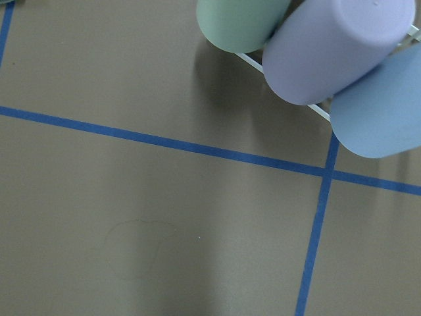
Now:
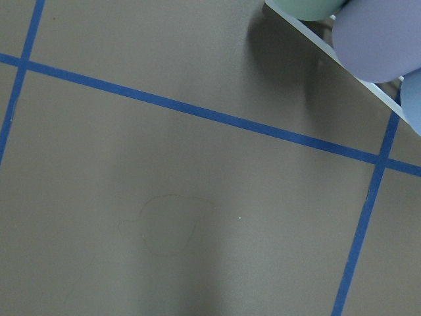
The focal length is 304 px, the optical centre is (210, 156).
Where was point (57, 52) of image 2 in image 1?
[17, 94]
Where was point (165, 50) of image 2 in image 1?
[118, 85]
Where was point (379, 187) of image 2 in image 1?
[328, 198]
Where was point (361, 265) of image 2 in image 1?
[317, 273]
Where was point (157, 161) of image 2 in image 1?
[118, 190]
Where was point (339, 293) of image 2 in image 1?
[299, 301]
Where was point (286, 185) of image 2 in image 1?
[241, 203]
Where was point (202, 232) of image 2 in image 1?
[166, 254]
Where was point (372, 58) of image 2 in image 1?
[295, 86]
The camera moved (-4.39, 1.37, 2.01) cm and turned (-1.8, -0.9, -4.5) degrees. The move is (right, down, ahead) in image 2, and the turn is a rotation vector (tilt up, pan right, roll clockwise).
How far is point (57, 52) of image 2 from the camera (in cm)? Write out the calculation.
Match in image 1: (17, 94)
Lens distortion: small
With the camera's turn undone = (17, 94) rotated by (1.8, 0.9, 4.5) degrees = (28, 70)
Shift in x = 28 - 57 = -29 px
Pixels from centre = 28 - 210 = -182 px
Depth = (focal length × move right - pixels from centre × move ahead) / shift = (304 × (-4.39) - (-182) × 2.01) / (-29) = (-1334.56 - (-365.82)) / (-29) = -968.74 / (-29) = 33.4 cm
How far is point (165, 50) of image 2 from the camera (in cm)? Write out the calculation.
Match in image 1: (118, 85)
Lens distortion: small
With the camera's turn undone = (118, 85) rotated by (1.8, 0.9, 4.5) degrees = (129, 68)
Shift in x = 129 - 165 = -36 px
Pixels from centre = 129 - 210 = -81 px
Depth = (focal length × move right - pixels from centre × move ahead) / shift = (304 × (-4.39) - (-81) × 2.01) / (-36) = (-1334.56 - (-162.81)) / (-36) = -1171.75 / (-36) = 32.5 cm
